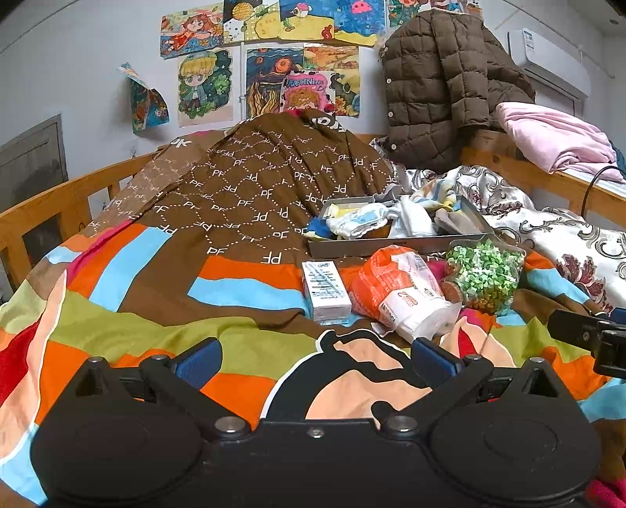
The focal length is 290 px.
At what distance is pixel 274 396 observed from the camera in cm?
24.5

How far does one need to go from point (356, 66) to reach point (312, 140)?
2.094 feet

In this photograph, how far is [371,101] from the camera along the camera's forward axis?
1.220 metres

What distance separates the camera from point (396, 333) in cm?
36.1

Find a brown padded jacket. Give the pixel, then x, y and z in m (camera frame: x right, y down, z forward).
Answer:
(442, 86), at (0.440, -0.648, 0.815)

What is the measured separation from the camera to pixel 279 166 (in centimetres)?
77.9

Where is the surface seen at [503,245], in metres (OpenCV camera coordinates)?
(0.313, -0.041, 0.423)

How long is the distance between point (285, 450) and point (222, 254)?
475mm

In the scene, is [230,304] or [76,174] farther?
[76,174]

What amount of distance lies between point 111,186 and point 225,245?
0.514 m

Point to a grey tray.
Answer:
[391,244]

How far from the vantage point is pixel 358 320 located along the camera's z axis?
1.286 ft

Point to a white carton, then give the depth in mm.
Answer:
(327, 291), 410 mm

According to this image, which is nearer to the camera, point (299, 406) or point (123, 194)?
point (299, 406)

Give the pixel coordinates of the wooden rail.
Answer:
(59, 203)

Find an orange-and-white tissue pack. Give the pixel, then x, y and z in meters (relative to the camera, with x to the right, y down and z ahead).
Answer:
(399, 291), at (0.101, 0.026, 0.351)

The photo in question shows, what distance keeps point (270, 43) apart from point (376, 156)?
0.818 m

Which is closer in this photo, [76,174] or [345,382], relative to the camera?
[345,382]

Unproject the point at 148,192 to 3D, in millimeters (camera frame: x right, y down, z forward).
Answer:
(-457, -211, 678)

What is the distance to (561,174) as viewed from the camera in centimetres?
47.9

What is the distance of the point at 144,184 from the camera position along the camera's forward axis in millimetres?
708

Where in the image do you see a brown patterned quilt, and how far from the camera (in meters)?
(266, 188), 0.717 meters

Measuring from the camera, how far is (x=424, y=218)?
52.9cm
